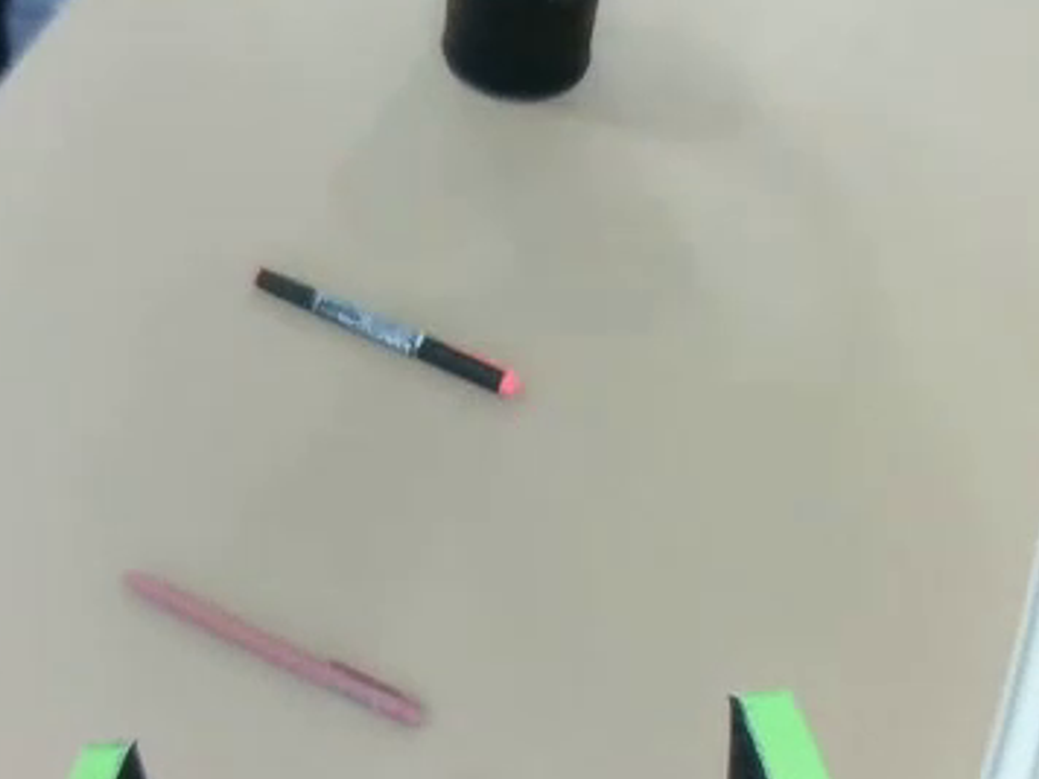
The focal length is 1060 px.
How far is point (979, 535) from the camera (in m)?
0.460
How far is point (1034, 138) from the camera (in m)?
0.543
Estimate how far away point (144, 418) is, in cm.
47.4
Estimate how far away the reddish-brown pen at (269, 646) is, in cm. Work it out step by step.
Physical size ≈ 14.0 cm
Edges: (126, 581), (423, 717)
Apparent size = √((423 − 126)² + (717 − 581)²) = 327 px
Distance from the camera = focal length × physical size / apparent size = 1060 × 14.0 / 327 = 45.4 cm
